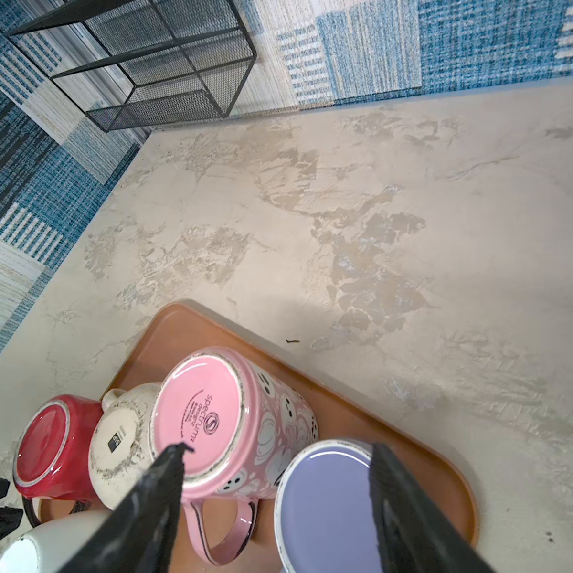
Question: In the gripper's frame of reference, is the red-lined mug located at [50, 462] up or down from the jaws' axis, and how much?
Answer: Down: 16.0 cm

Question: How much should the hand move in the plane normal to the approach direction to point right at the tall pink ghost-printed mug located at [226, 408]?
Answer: Left: 2.9 cm / down: 6.8 cm

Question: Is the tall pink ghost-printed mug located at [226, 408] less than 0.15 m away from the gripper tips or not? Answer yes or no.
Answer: Yes

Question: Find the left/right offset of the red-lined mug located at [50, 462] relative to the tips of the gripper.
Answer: Left: 18.7 cm

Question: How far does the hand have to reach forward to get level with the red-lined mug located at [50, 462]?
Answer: Roughly 11.8 cm

